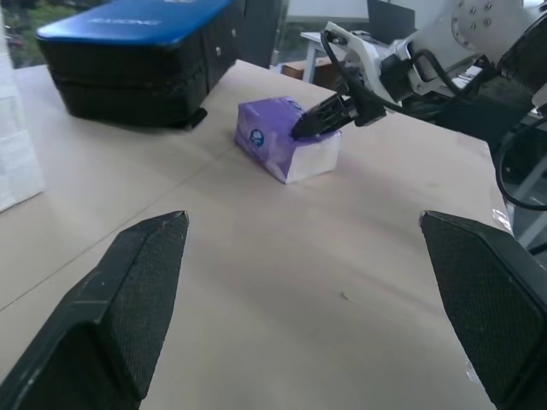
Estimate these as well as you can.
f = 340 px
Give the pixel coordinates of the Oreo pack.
not in frame
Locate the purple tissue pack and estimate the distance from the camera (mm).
<278, 141>, 374 millimetres
